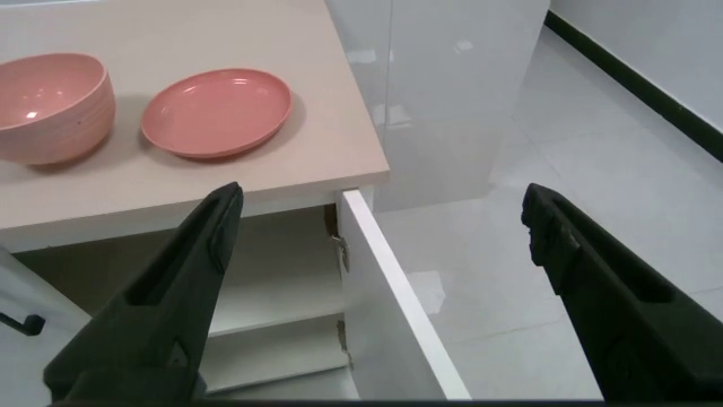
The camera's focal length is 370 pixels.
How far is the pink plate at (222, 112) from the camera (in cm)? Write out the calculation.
Real span ≈ 16.6 cm
Edges: (141, 124), (291, 103)
Apparent span = sqrt((291 - 141)^2 + (124 - 103)^2) = 151 px
Distance = focal length * real span / apparent span = 370 * 16.6 / 151 = 40.7 cm
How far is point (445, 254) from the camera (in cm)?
119.2
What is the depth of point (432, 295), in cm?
110.9
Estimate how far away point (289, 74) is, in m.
0.50
